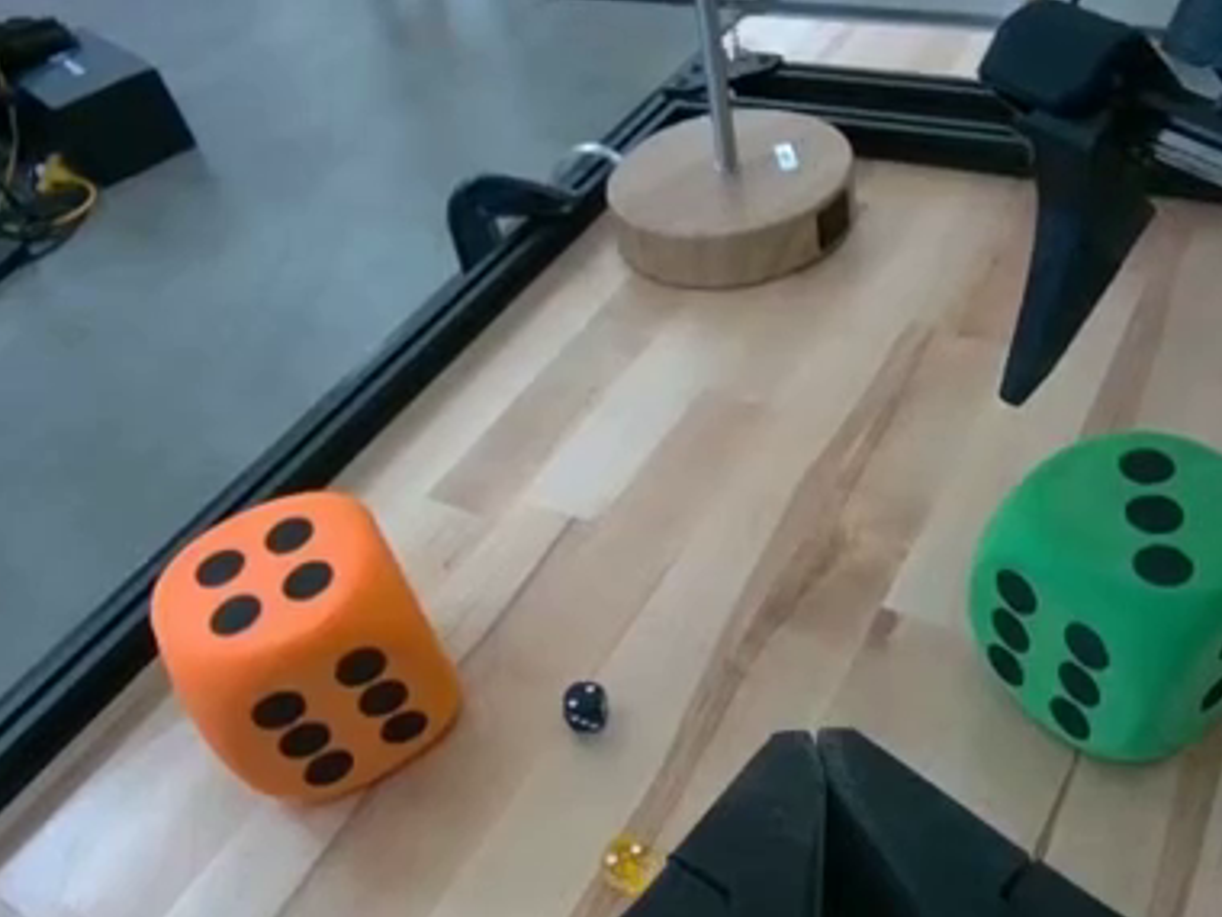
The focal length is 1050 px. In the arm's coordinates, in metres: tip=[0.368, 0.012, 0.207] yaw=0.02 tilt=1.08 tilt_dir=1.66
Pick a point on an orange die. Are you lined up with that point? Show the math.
Orange die: at (310, 667)
Spot straight below the gripper: below the picture
Offset right in the picture: about -0.163 m
Offset up in the picture: about 0.144 m
Picture right, in the arm's axes = (cos(yaw), sin(yaw)) = (cos(0.02), sin(0.02)) = (1.000, 0.020)
Picture up, in the arm's axes = (-sin(yaw), cos(yaw)) = (-0.020, 1.000)
Move = offset right * picture right + offset up * picture up = -0.163 * (1.000, 0.020) + 0.144 * (-0.020, 1.000) = (-0.166, 0.141) m
Target = tip + move = (0.368, 0.012) + (-0.166, 0.141) = (0.202, 0.153) m
Length of the move = sqrt((-0.166)^2 + 0.141^2) = 0.218 m
Lined up (within 0.02 m)? 0.218 >= 0.02, so no
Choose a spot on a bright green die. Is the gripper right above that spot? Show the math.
Bright green die: at (1133, 612)
Spot straight below the gripper: below the picture
Offset right in the picture: about 0.091 m
Offset up in the picture: about 0.135 m
Picture right, in the arm's axes = (cos(yaw), sin(yaw)) = (cos(0.02), sin(0.02)) = (1.000, 0.020)
Picture up, in the arm's axes = (-sin(yaw), cos(yaw)) = (-0.020, 1.000)
Move = offset right * picture right + offset up * picture up = 0.091 * (1.000, 0.020) + 0.135 * (-0.020, 1.000) = (0.088, 0.137) m
Target = tip + move = (0.368, 0.012) + (0.088, 0.137) = (0.456, 0.149) m
Length of the move = sqrt(0.088^2 + 0.137^2) = 0.163 m
Lined up (within 0.02 m)? 0.163 >= 0.02, so no
